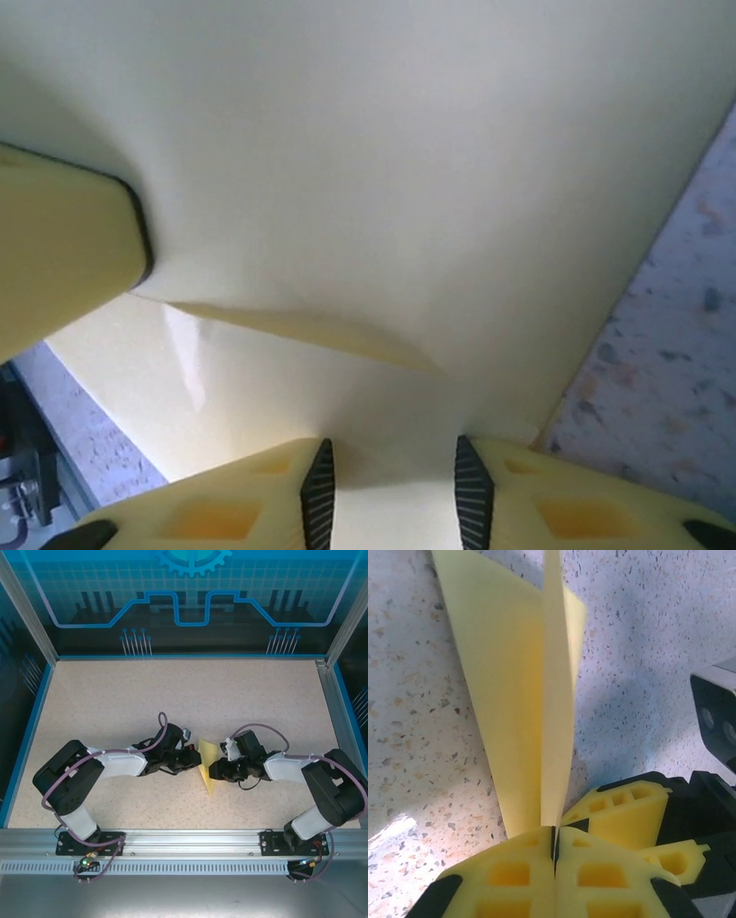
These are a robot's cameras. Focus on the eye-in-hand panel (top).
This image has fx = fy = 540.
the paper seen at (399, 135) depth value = 81 millimeters.
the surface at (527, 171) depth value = 73 millimeters.
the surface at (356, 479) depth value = 110 millimeters.
